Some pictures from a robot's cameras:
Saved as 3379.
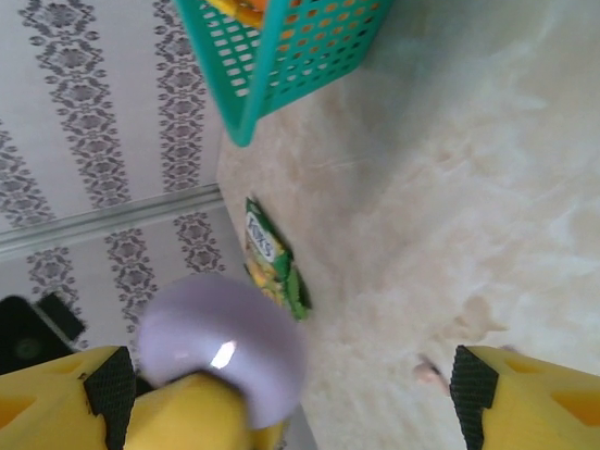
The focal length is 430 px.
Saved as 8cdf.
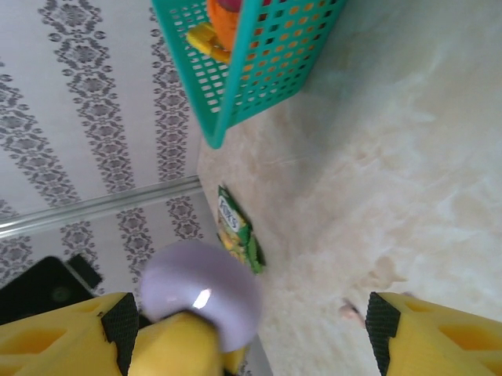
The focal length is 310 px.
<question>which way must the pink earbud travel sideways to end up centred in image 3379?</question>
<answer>left</answer>
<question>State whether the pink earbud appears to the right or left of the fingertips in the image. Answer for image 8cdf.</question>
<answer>right</answer>
